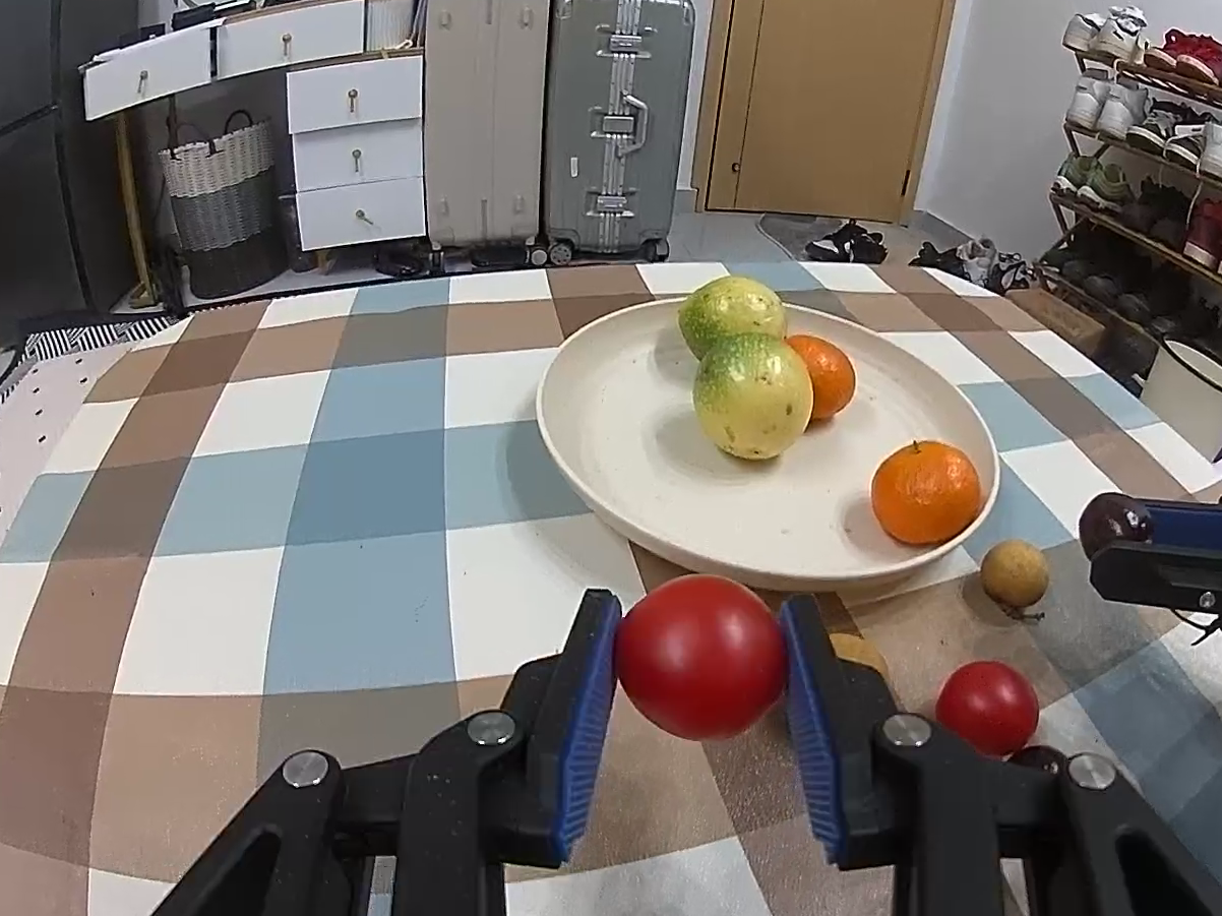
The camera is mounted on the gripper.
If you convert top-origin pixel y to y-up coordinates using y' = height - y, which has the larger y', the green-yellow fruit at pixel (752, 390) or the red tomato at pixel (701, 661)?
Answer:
The green-yellow fruit
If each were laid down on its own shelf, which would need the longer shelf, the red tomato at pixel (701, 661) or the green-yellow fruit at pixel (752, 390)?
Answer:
The green-yellow fruit
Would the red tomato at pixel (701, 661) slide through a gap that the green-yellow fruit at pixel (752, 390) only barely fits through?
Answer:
Yes
